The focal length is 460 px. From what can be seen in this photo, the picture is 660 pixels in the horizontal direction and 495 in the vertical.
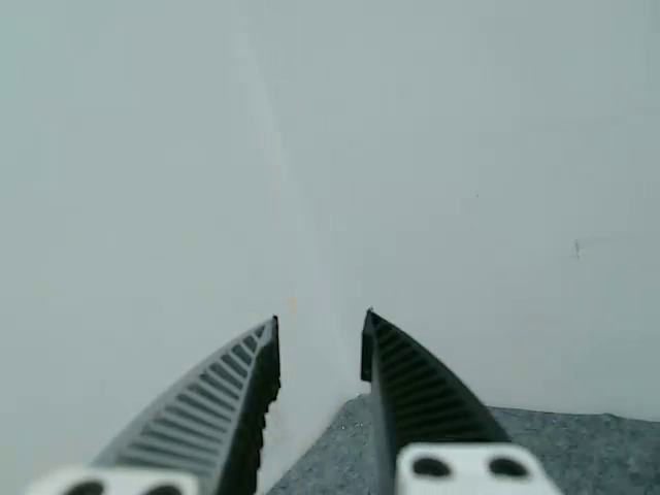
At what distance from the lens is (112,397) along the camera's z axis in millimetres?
443

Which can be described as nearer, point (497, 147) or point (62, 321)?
point (62, 321)

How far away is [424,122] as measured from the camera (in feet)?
1.81

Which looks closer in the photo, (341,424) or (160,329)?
(160,329)

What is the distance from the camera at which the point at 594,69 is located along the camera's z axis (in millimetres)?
459

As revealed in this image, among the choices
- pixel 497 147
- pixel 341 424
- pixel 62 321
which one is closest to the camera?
pixel 62 321

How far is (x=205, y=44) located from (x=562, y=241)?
48.6 centimetres

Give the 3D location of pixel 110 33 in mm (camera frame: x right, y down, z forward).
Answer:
(-226, -223, 488)

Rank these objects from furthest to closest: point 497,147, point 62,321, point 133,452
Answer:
point 497,147
point 62,321
point 133,452

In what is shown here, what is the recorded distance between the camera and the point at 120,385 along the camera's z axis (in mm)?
450

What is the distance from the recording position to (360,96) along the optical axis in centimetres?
57.8

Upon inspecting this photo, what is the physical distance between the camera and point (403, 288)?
24.60 inches

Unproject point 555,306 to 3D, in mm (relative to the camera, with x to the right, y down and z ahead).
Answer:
(264, 69, 541)

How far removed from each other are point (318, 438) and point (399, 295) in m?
0.23

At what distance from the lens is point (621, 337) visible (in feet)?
1.69

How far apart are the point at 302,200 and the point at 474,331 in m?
0.29

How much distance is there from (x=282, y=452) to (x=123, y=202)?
352 mm

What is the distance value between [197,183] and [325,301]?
257mm

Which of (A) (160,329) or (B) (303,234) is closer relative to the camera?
(A) (160,329)

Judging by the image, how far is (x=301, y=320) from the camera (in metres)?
0.65

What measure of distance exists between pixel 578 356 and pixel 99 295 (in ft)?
1.72

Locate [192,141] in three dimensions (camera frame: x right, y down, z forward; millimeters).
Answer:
(-158, -124, 549)

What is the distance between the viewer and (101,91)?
47.8cm
